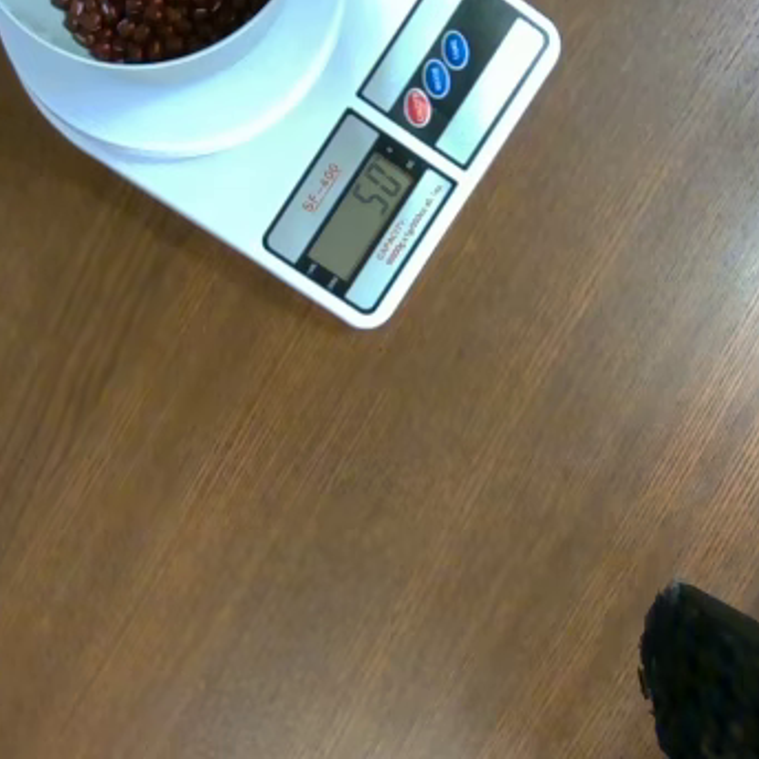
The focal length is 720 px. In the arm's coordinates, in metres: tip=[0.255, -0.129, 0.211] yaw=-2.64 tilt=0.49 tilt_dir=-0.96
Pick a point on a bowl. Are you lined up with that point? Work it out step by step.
Bowl: pixel (204, 62)
Spot straight below the gripper: (349, 454)
Offset right in the picture ≈ -0.049 m
Offset up in the picture ≈ 0.141 m
Picture right, in the arm's axes = (cos(yaw), sin(yaw)) = (cos(-2.64), sin(-2.64)) = (-0.877, -0.481)
Picture up, in the arm's axes = (-sin(yaw), cos(yaw)) = (0.481, -0.877)
Move = offset right · picture right + offset up · picture up = -0.049 · (-0.877, -0.481) + 0.141 · (0.481, -0.877) = (0.111, -0.100) m
New position = tip + move = (0.255, -0.129) + (0.111, -0.100) = (0.366, -0.229) m
Distance to move = √(0.111² + (-0.100)²) = 0.149 m
Lined up (within 0.02 m)? 0.149 ≥ 0.02, so no
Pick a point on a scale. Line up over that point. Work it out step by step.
Scale: pixel (316, 151)
Spot straight below the gripper: (349, 454)
Offset right in the picture ≈ -0.014 m
Offset up in the picture ≈ 0.127 m
Picture right, in the arm's axes = (cos(yaw), sin(yaw)) = (cos(-2.64), sin(-2.64)) = (-0.877, -0.481)
Picture up, in the arm's axes = (-sin(yaw), cos(yaw)) = (0.481, -0.877)
Move = offset right · picture right + offset up · picture up = -0.014 · (-0.877, -0.481) + 0.127 · (0.481, -0.877) = (0.073, -0.105) m
New position = tip + move = (0.255, -0.129) + (0.073, -0.105) = (0.328, -0.234) m
Distance to move = √(0.073² + (-0.105)²) = 0.128 m
Lined up before moving (within 0.02 m)? 0.128 ≥ 0.02, so no
